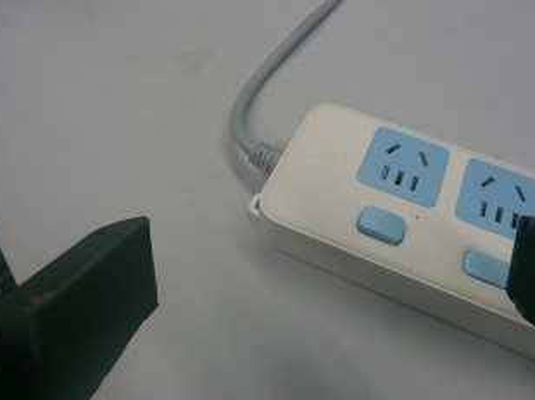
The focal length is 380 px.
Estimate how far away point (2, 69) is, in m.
0.23
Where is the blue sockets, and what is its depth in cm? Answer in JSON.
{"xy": [402, 166], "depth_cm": 16.4}
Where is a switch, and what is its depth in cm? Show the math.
Pixel: (380, 226)
Edge pixels: (359, 216), (404, 234)
Size in pixels = √((404 - 359)² + (234 - 216)²) = 48 px
True size ≈ 1.9 cm
Distance from the camera = focal length · true size / size in pixels = 380 · 1.9 / 48 = 15.0 cm
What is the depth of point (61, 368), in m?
0.06
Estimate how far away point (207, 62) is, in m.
0.24
